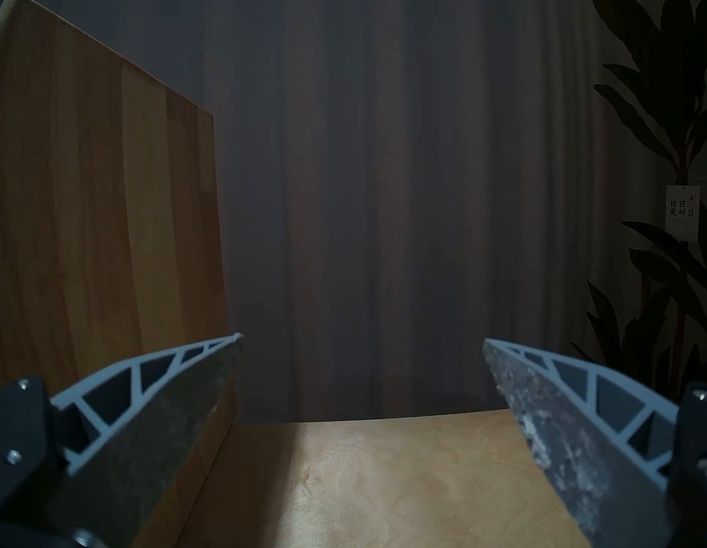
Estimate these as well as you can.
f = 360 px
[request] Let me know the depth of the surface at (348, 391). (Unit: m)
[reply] 1.020 metres
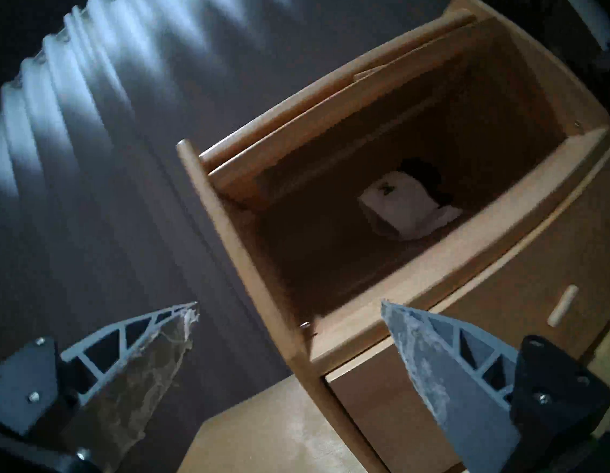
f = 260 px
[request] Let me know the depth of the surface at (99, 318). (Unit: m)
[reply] 1.022 metres
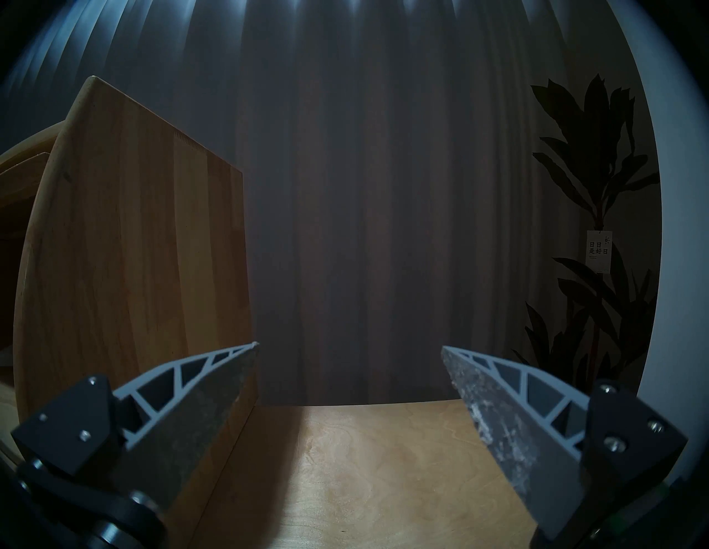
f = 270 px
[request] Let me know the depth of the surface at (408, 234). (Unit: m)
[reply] 0.940 metres
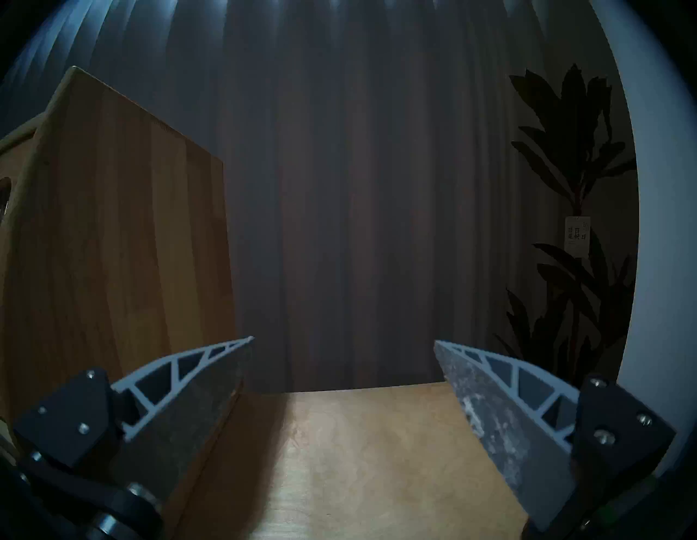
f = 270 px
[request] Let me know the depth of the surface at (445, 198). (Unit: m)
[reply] 0.941 metres
